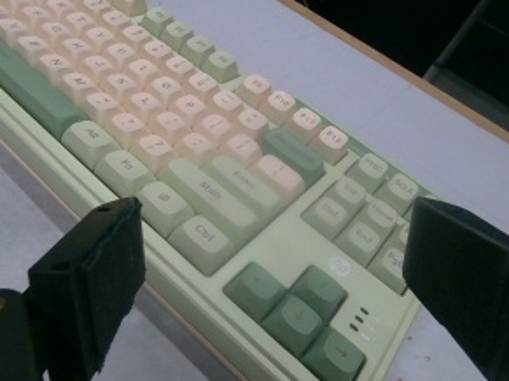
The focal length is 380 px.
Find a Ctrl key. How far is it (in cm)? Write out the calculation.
Location: (200, 240)
Edge pixels: (183, 224), (221, 262)
Span in pixels = sqrt((221 - 183)**2 + (262 - 224)**2) = 54 px
Actual span ~ 2.2 cm
Depth = focal length * actual span / span in pixels = 380 * 2.2 / 54 = 15.5 cm
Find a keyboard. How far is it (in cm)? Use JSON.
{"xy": [128, 109], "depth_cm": 19.4}
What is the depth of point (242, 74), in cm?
24.5
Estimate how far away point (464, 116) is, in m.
0.40
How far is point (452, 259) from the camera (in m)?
0.08
